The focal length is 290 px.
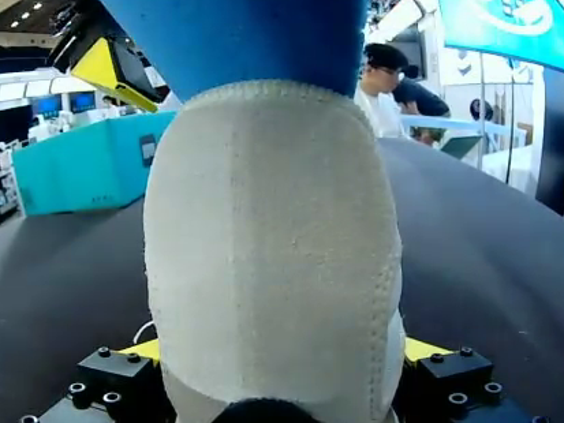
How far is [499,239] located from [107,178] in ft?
1.69

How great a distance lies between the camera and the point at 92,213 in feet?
1.28

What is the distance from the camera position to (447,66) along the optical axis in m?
3.54

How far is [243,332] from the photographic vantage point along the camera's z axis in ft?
0.17

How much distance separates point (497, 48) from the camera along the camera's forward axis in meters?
0.90

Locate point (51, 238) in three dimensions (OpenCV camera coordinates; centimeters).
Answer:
(-32.6, 3.2, 31.1)

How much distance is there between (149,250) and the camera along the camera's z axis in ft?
0.20

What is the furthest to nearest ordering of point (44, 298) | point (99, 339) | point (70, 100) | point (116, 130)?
point (70, 100)
point (116, 130)
point (44, 298)
point (99, 339)

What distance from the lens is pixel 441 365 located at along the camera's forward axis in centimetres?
6.4

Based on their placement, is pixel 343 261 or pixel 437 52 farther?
pixel 437 52

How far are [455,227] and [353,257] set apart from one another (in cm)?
26.9

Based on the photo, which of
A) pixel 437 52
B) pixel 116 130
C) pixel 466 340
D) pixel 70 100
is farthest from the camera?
pixel 70 100

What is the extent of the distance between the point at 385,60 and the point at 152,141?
1.08 metres

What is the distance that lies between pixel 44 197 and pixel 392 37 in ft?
18.82

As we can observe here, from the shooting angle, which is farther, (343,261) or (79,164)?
(79,164)

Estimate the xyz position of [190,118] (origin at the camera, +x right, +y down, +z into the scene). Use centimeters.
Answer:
(-1.9, -2.0, 5.6)

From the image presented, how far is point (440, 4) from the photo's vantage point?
928mm

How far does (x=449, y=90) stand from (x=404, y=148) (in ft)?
13.37

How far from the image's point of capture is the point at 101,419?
4.4 cm

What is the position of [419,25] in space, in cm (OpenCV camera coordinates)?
(253.7, -352.8, 412.6)

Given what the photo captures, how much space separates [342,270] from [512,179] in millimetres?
2035

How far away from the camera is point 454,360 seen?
0.07m

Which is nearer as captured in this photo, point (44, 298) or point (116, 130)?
point (44, 298)
